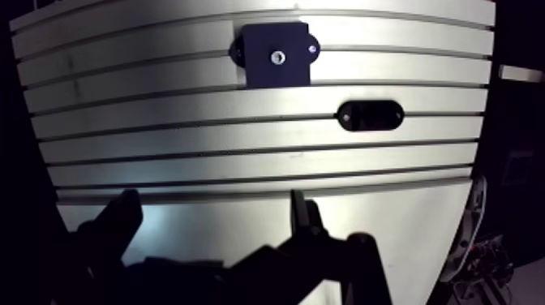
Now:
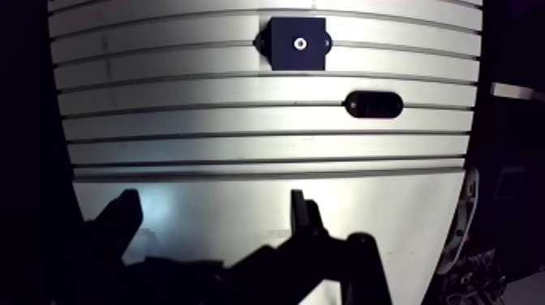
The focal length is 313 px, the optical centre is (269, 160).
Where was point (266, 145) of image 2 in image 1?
[250, 164]
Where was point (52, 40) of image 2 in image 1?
[18, 61]
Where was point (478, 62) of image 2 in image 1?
[489, 62]
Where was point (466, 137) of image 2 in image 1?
[475, 145]
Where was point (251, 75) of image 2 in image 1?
[228, 89]
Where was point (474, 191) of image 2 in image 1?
[480, 202]
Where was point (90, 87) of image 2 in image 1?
[61, 108]
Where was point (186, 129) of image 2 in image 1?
[163, 150]
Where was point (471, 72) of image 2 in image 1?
[482, 74]
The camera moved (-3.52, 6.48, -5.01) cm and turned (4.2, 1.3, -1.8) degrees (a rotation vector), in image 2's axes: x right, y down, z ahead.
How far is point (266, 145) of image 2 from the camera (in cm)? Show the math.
In image 1: (250, 164)
Lens distortion: small
With the camera's turn undone = (250, 164) rotated by (-4.2, -1.3, 1.8) degrees = (242, 186)
Disparity in y = 186 - 145 = 41 px
Pixels from centre = 186 - 160 = 26 px
Depth = (focal length * move down - pixels from centre * move ahead) / disparity = (313 * 6.48 - 26 * (-5.01)) / 41 = (2028.24 - (-130.26)) / 41 = 2158.5 / 41 = 52.6 cm
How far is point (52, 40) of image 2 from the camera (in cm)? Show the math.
In image 1: (18, 61)
Lens distortion: too large to triangulate
Estimated depth ~ 43.5 cm
